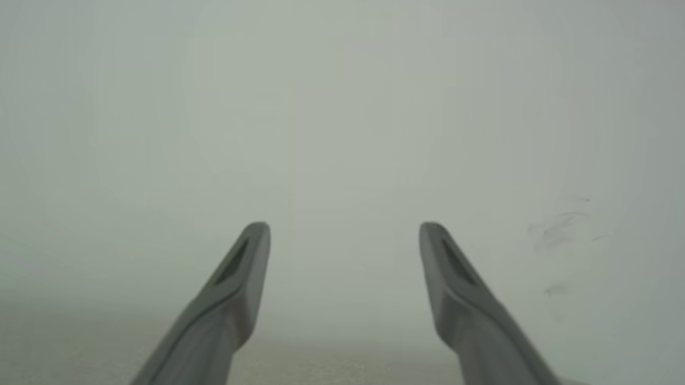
How far away does pixel (462, 114) sit from the point where this was shot? In millimeters, please. Just the number.
Answer:
535
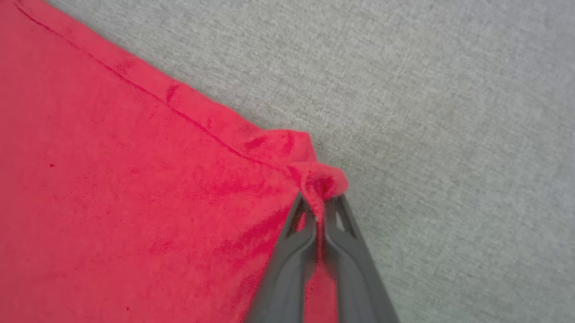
How far away does pixel (96, 67) sit from the point where this was shot? In millimeters, please. Just the number.
Answer:
136
